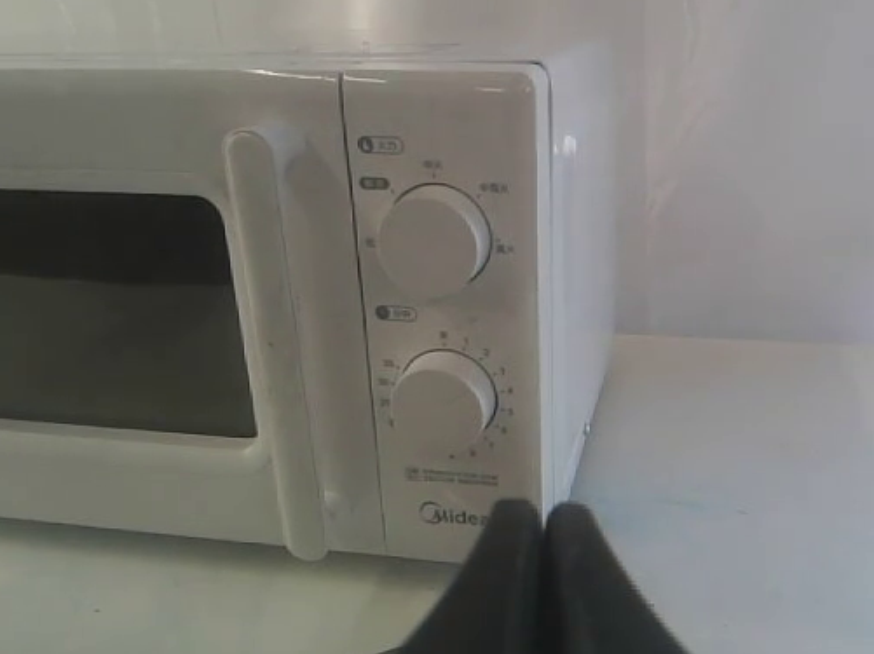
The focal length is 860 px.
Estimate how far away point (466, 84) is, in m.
0.298
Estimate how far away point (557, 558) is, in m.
0.100
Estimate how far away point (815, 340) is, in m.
0.671
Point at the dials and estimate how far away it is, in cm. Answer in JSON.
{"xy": [433, 241], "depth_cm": 31.9}
